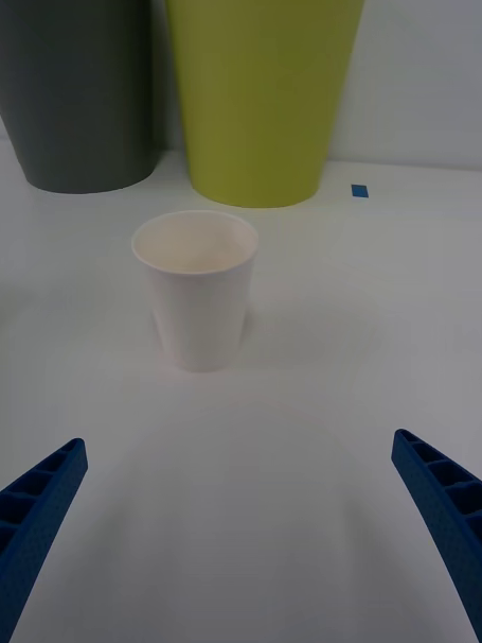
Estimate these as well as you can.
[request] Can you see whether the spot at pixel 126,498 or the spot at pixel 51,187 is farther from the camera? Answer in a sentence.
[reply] Ranking the spot at pixel 126,498 and the spot at pixel 51,187 by depth, the farther comes out as the spot at pixel 51,187.
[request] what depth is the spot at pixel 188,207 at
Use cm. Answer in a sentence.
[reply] In this image, the depth of the spot at pixel 188,207 is roughly 45.4 centimetres.
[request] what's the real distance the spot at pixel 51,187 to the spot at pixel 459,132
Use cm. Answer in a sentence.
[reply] The vector from the spot at pixel 51,187 to the spot at pixel 459,132 has a length of 51.8 centimetres.
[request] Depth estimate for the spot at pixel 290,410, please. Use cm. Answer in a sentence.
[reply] The spot at pixel 290,410 has a depth from the camera of 24.6 centimetres.
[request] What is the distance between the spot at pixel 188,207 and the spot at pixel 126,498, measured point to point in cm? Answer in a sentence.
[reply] Going straight from the spot at pixel 188,207 to the spot at pixel 126,498 covers 32.9 centimetres.
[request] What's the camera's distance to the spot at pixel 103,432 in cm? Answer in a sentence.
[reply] The camera is separated from the spot at pixel 103,432 by 23.0 centimetres.
